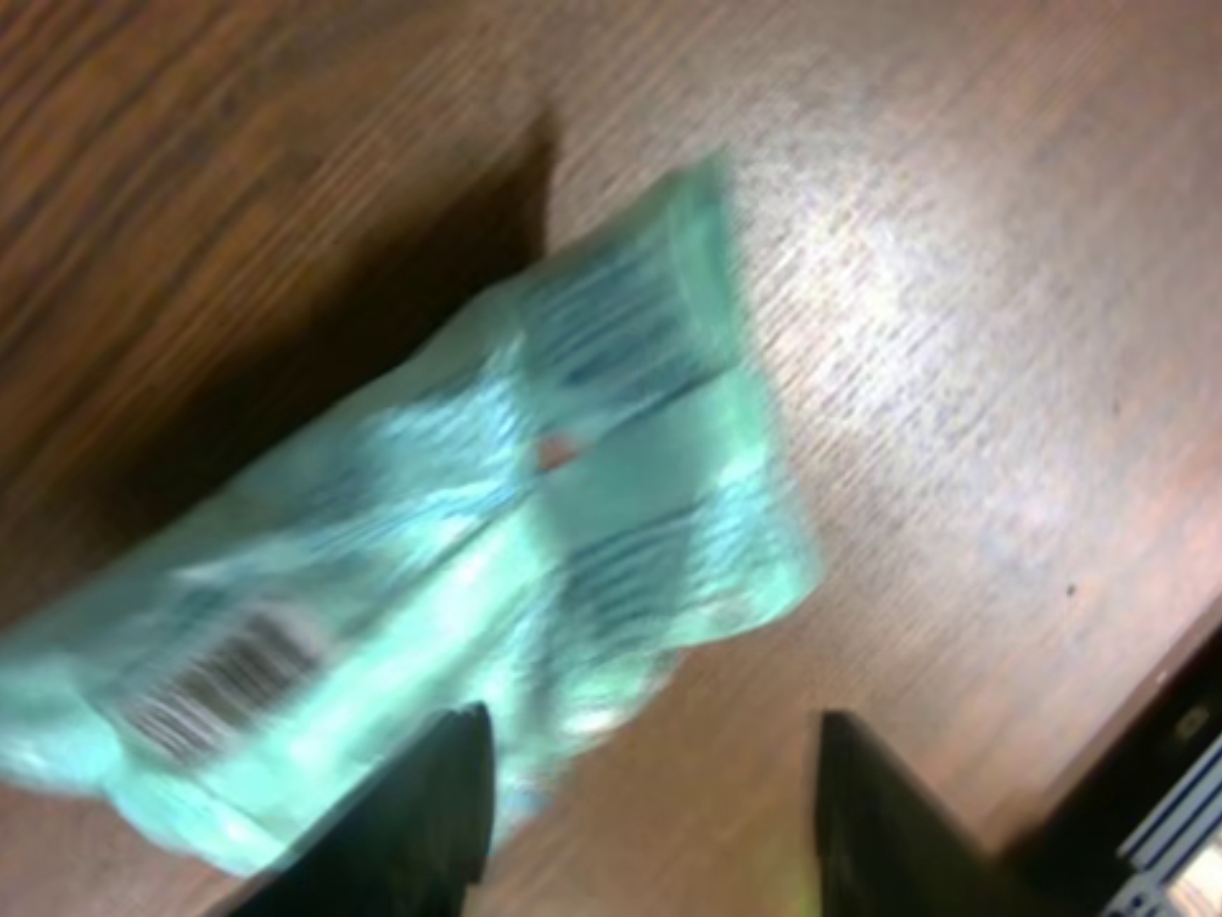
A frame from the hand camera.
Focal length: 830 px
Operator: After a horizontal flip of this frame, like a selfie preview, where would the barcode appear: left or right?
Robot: right
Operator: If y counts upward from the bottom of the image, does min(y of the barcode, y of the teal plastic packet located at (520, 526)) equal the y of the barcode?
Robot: yes
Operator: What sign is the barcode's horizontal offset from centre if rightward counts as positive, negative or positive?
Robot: negative
